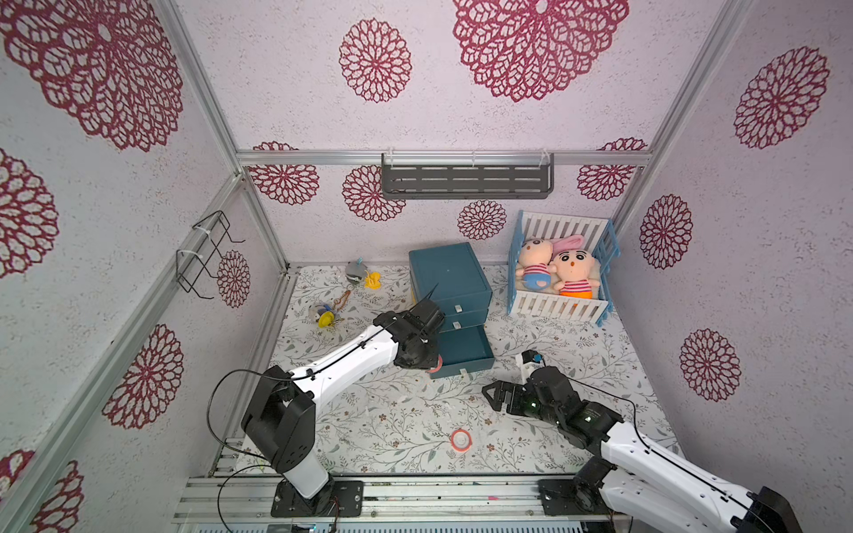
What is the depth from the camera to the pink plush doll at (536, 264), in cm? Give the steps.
Actual size: about 16.9 cm
Edge pixels: (536, 239), (536, 289)
Size in pixels = 289 - 239 = 50 px
Focal length: about 330 px
Distance = focal length * actual size / size in pixels = 330 * 16.9 / 50 = 111.5 cm
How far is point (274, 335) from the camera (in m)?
1.07
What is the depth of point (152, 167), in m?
0.68
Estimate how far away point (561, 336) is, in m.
1.04
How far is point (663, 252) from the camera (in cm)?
94.4
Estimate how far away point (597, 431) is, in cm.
56.5
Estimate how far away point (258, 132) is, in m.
0.91
